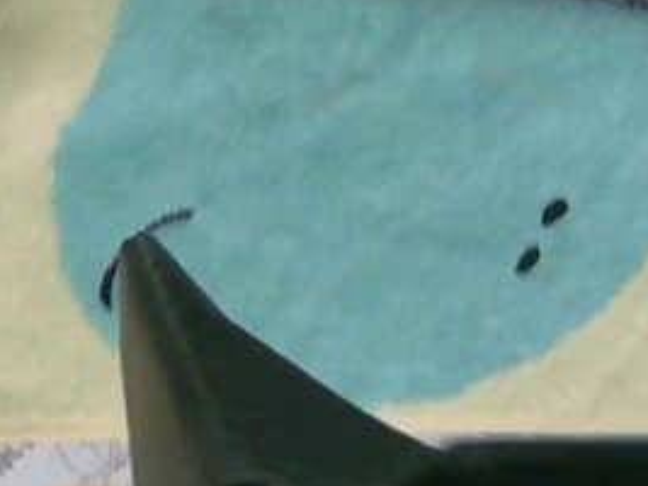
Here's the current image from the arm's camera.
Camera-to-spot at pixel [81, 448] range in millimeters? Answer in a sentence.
I'd estimate 266mm.
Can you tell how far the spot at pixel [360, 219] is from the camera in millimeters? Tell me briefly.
252mm from the camera.
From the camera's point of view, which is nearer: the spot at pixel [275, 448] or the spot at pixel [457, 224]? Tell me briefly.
The spot at pixel [275, 448], I think.
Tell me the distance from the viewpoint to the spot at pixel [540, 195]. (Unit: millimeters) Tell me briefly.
About 273mm.
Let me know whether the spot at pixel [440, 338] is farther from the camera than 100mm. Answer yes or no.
yes
